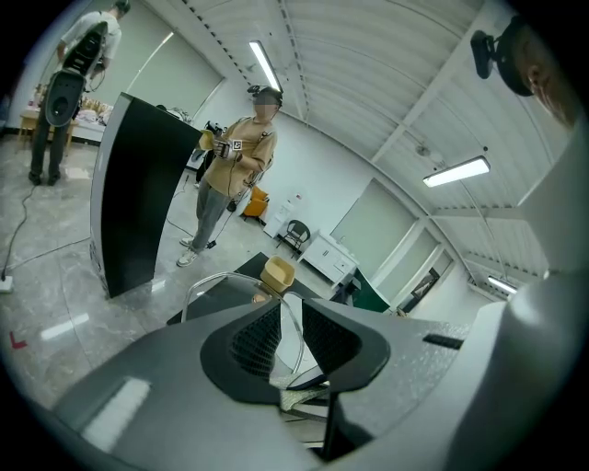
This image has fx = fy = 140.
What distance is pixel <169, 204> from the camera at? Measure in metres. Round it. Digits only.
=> 0.60
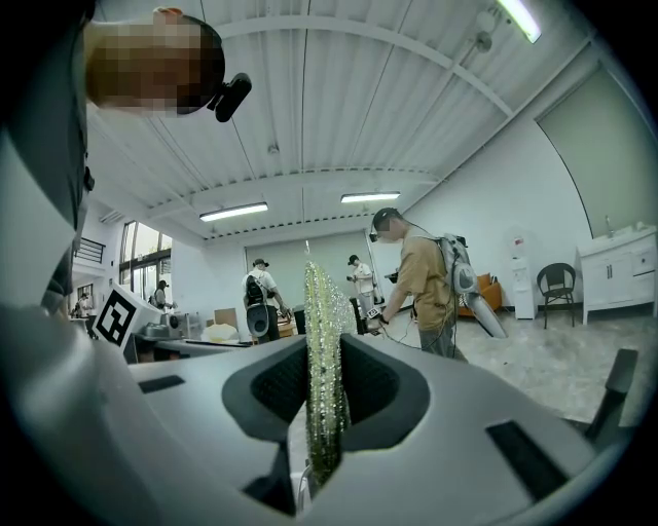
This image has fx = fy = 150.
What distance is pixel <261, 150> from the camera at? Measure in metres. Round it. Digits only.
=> 1.69
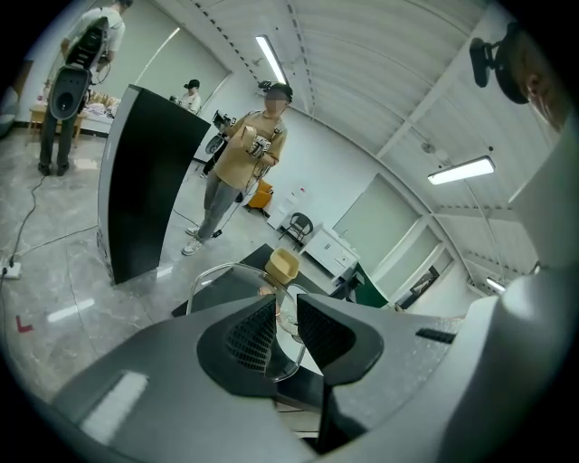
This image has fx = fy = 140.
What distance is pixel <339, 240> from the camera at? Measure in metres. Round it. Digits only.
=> 2.84
